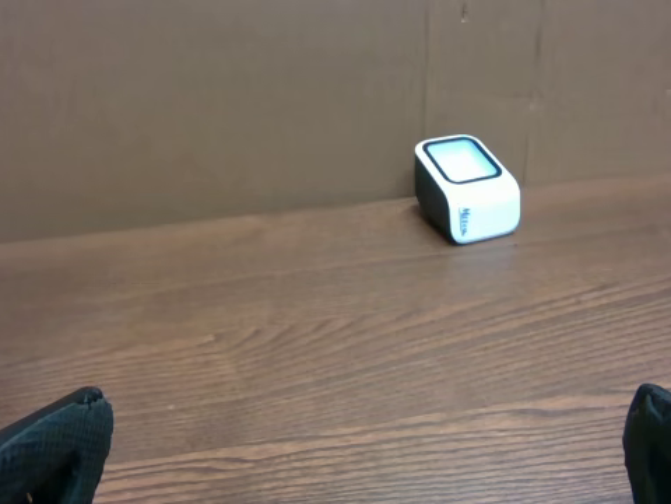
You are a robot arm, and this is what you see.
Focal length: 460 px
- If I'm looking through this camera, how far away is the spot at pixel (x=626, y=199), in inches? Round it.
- 23 in
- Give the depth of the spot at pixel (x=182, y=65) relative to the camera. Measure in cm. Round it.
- 56 cm
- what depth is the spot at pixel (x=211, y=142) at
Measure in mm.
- 607 mm
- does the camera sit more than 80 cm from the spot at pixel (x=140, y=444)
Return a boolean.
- false
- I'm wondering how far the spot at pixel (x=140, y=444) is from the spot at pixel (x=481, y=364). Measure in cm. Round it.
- 25 cm
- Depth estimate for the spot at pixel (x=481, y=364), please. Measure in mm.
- 342 mm
